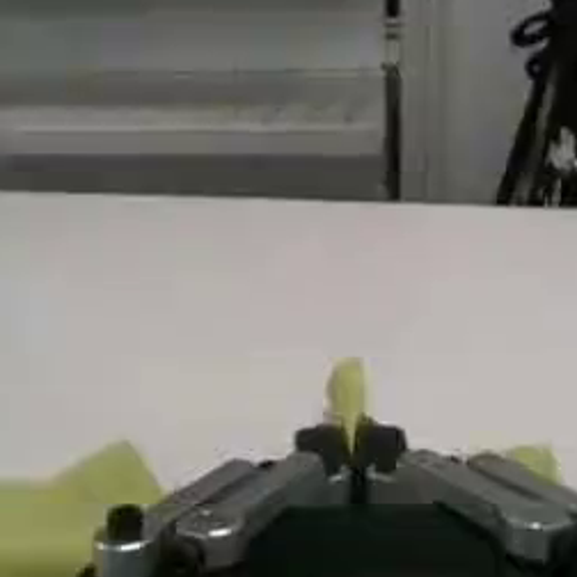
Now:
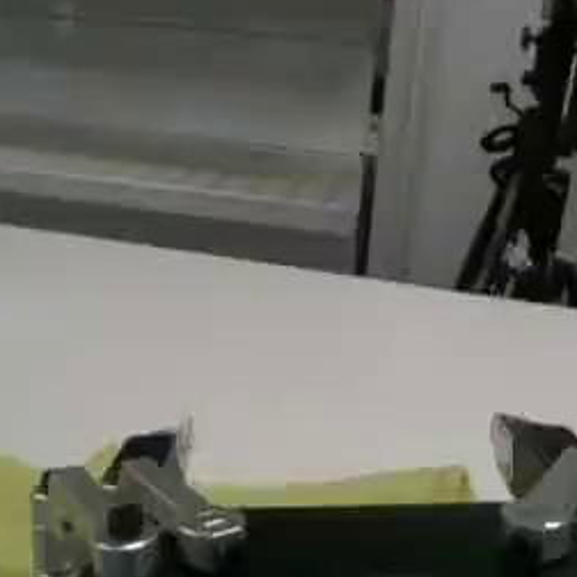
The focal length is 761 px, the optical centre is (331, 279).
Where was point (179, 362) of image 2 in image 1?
[190, 328]
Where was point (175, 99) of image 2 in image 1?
[178, 33]
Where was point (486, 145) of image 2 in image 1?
[518, 38]
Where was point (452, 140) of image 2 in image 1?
[478, 39]
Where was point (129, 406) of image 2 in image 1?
[132, 389]
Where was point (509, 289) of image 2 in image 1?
[557, 194]
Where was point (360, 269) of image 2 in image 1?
[393, 191]
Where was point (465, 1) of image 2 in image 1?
out of view
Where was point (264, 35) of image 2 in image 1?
out of view
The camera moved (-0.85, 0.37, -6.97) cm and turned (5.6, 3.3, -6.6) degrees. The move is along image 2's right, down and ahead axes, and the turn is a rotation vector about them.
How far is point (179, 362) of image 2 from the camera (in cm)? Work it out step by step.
Same point in image 1: (190, 328)
Lens distortion: small
Without the rotation = (190, 328) rotated by (-5.6, -3.3, 6.6) degrees = (133, 385)
Shift in x = 133 - 179 = -46 px
Pixels from centre = 133 - 331 = -198 px
Depth = (focal length × move right - pixels from centre × move ahead) / shift = (761 × (-0.85) - (-198) × (-6.97)) / (-46) = (-646.85 - 1380.06) / (-46) = -2026.91 / (-46) = 44.1 cm
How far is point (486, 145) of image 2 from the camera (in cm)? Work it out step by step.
Same point in image 1: (518, 38)
Lens distortion: small
Without the rotation = (518, 38) rotated by (-5.6, -3.3, 6.6) degrees = (489, 140)
Shift in y = 140 - 145 = -5 px, too small to triangulate
Depth by eye ≈ 129.8 cm
